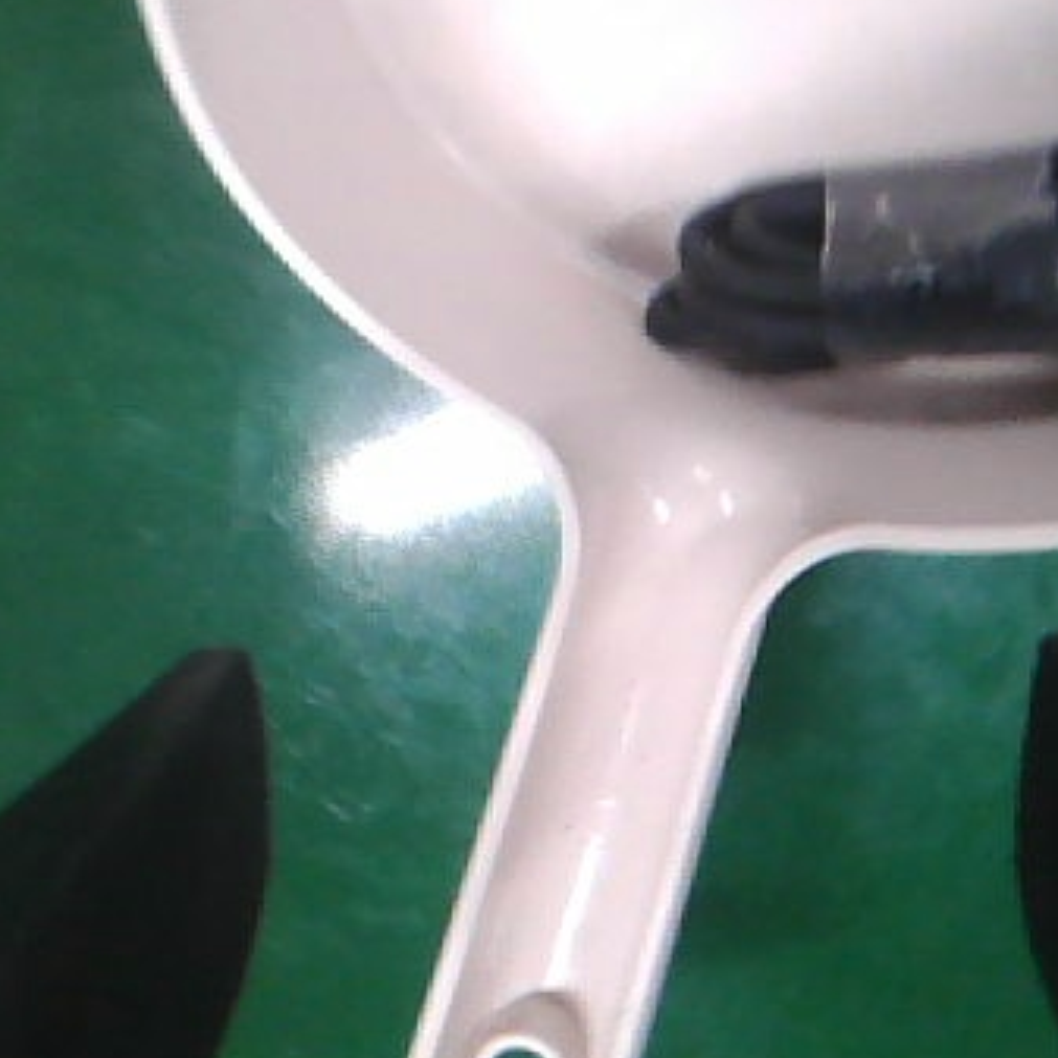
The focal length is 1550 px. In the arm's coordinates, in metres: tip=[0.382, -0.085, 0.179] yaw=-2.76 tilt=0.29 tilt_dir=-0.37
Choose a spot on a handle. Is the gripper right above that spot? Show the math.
Handle: pixel (560, 930)
Spot straight below the gripper: (806, 412)
Offset right in the image: about -0.028 m
Offset up in the image: about -0.067 m
Image right, in the arm's axes = (cos(yaw), sin(yaw)) = (cos(-2.76), sin(-2.76)) = (-0.928, -0.372)
Image up, in the arm's axes = (-sin(yaw), cos(yaw)) = (0.372, -0.928)
Move = offset right * image right + offset up * image up = -0.028 * (-0.928, -0.372) + (-0.067) * (0.372, -0.928) = (0.001, 0.073) m
Target = tip + move = (0.382, -0.085) + (0.001, 0.073) = (0.383, -0.012) m
Distance to move = sqrt(0.001^2 + 0.073^2) = 0.073 m
Lined up (within 0.02 m)? 0.073 >= 0.02, so no
